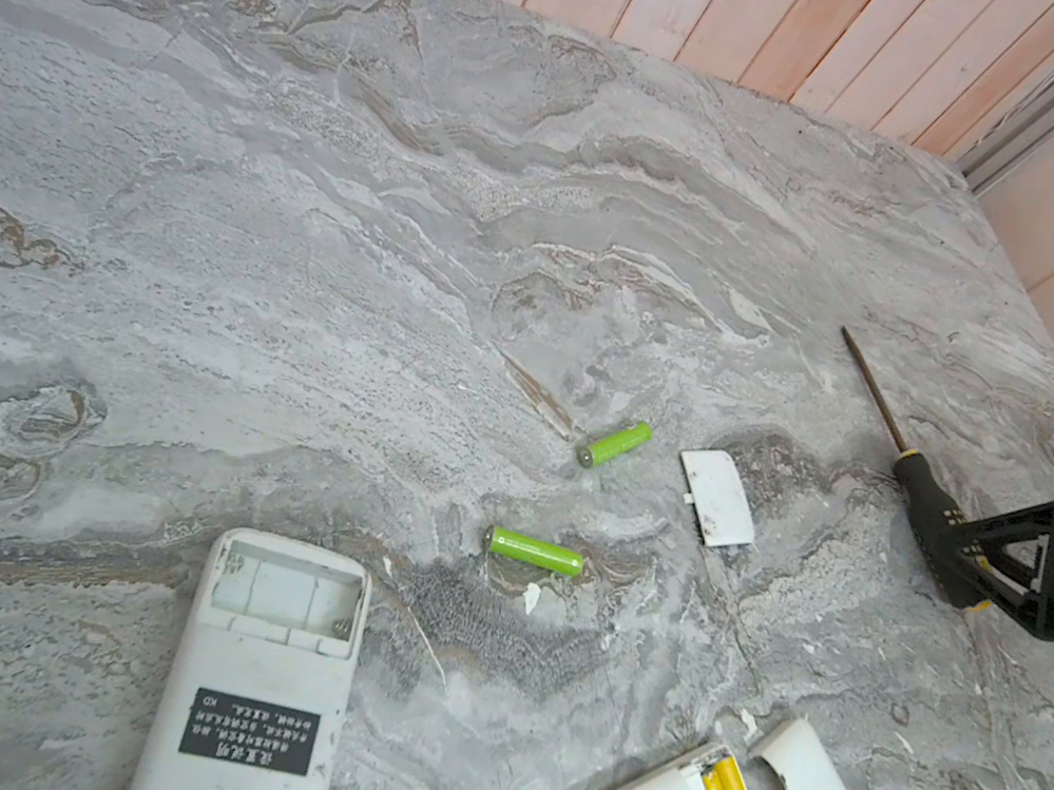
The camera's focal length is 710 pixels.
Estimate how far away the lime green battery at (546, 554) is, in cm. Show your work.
Physical span ≈ 4.4 cm
Edges: (486, 536), (582, 566)
Span in pixels = sqrt((582 - 486)^2 + (566 - 536)^2) = 101 px
Distance from the camera = focal length * physical span / span in pixels = 710 * 4.4 / 101 = 30.9 cm
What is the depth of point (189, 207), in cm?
29.7
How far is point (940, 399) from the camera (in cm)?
52.3
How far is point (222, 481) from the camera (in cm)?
25.7
